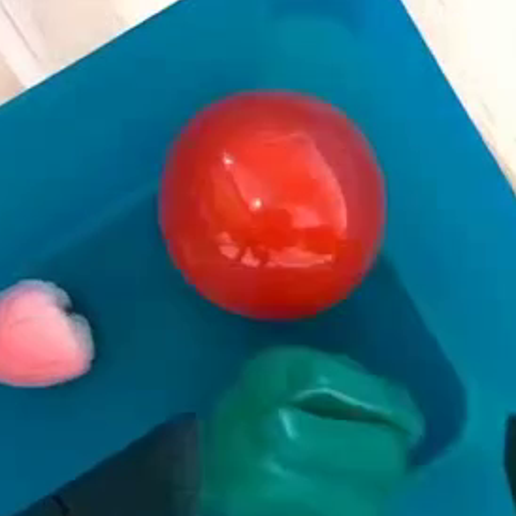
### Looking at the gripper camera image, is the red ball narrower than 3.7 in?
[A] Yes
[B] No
[A]

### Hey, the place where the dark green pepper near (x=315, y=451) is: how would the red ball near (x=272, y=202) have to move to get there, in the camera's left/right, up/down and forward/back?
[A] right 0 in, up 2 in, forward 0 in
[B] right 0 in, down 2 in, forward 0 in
[B]

